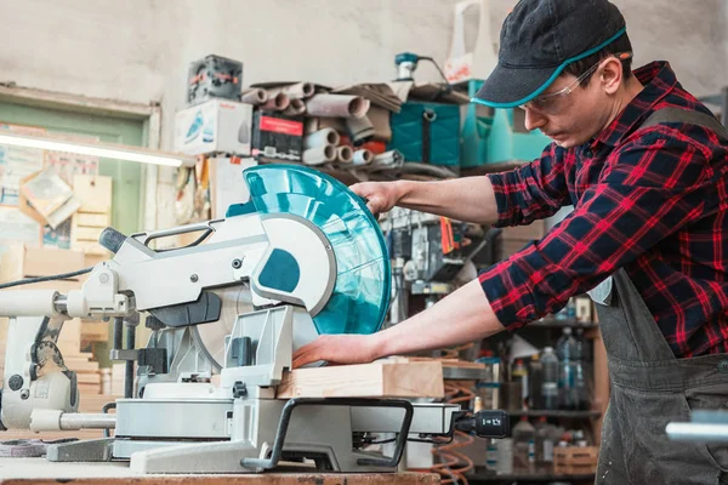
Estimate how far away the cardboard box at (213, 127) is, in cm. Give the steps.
Edge pixels: (174, 127), (252, 127)
Physical size ≈ 38.0 cm
Apparent size = 252 − 174 = 78 px
Focal length ≈ 1000 px
Depth = focal length × physical size ÷ apparent size = 1000 × 38.0 ÷ 78 = 487.2 cm
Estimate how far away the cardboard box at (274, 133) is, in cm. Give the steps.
Edge pixels: (251, 135), (303, 135)
Physical size ≈ 26.1 cm
Apparent size = 303 − 251 = 52 px
Depth = focal length × physical size ÷ apparent size = 1000 × 26.1 ÷ 52 = 501.9 cm
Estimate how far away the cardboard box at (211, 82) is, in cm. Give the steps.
Edge pixels: (187, 79), (242, 79)
Physical size ≈ 27.2 cm
Apparent size = 242 − 187 = 55 px
Depth = focal length × physical size ÷ apparent size = 1000 × 27.2 ÷ 55 = 494.5 cm
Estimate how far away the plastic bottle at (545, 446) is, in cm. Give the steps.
Edge pixels: (544, 416), (544, 469)
Physical size ≈ 30.9 cm
Apparent size = 469 − 416 = 53 px
Depth = focal length × physical size ÷ apparent size = 1000 × 30.9 ÷ 53 = 583.0 cm
